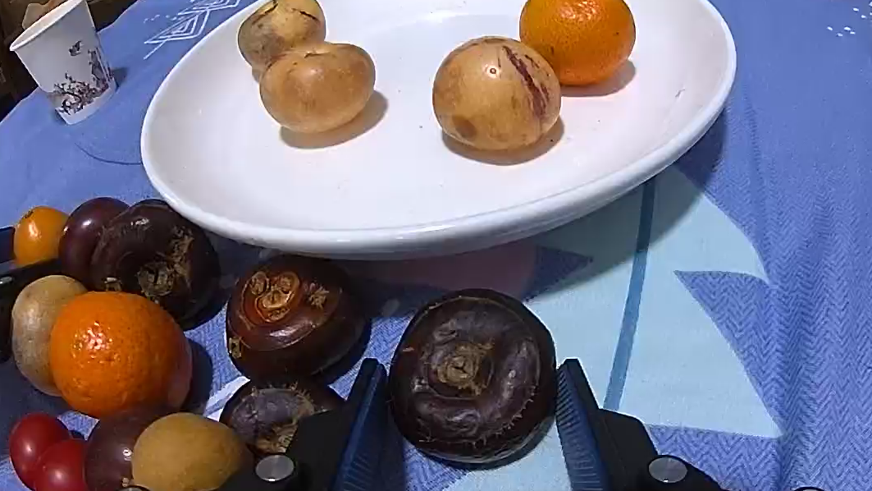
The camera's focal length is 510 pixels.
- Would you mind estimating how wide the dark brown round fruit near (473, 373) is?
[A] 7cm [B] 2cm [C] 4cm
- C
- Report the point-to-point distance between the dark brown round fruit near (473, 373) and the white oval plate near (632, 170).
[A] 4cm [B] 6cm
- B
